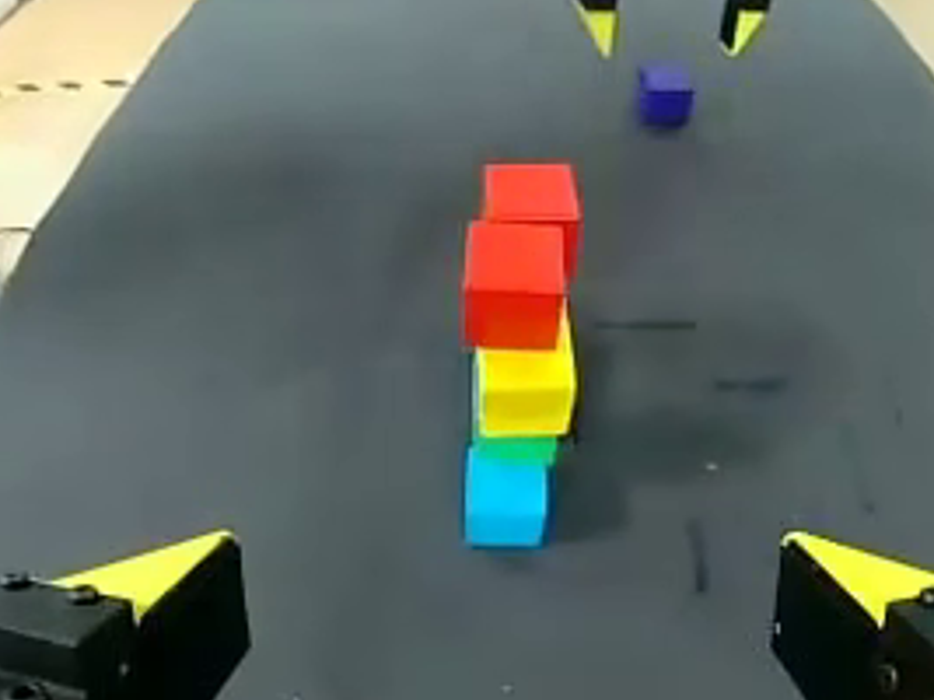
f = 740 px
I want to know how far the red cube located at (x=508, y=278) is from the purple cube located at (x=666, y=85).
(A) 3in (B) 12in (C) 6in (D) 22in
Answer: B
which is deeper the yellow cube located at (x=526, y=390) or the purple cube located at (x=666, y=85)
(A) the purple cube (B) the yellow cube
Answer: A
